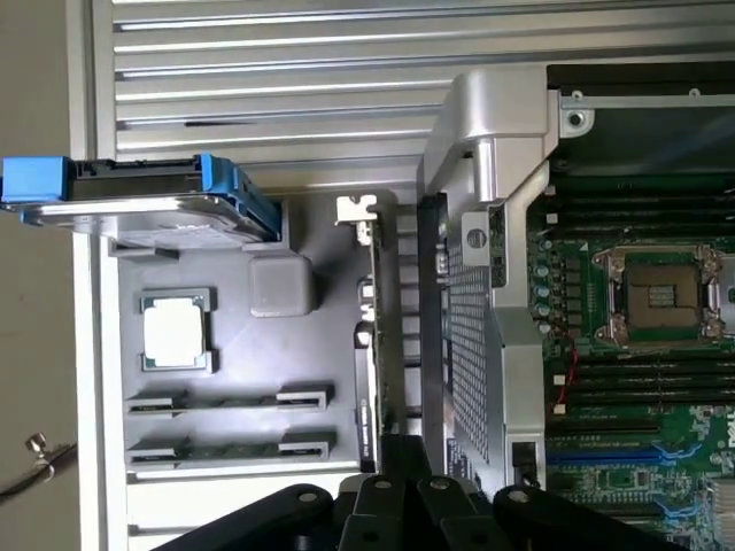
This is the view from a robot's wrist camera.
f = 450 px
Looking at this photo, what's the depth of the twin stick @ column 230, row 445 in meters?
Answer:
0.34 meters from the camera.
How far from the camera would you say the motherboard @ column 644, row 379 is in meters?
Answer:
0.34 meters, roughly.
how far away is the processor @ column 175, row 333 from the camera in this shot
(Unit: meters)
Answer:
It's roughly 0.33 meters from the lens.
please estimate depth for point column 512, row 396
(Unit: meters)
Answer:
0.19 meters from the camera.
Depth estimate for point column 194, row 123, please. (Unit: meters)
Answer:
It's roughly 0.36 meters from the lens.
